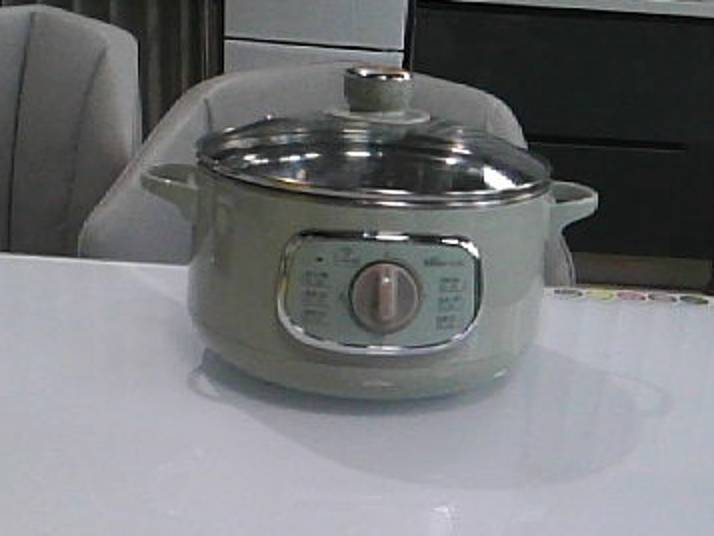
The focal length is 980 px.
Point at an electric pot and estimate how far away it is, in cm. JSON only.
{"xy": [375, 235], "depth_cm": 56.2}
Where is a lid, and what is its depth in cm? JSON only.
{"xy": [379, 137], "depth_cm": 63.9}
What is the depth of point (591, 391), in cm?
68.3
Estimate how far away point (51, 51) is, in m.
1.488
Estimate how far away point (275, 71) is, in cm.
106.5
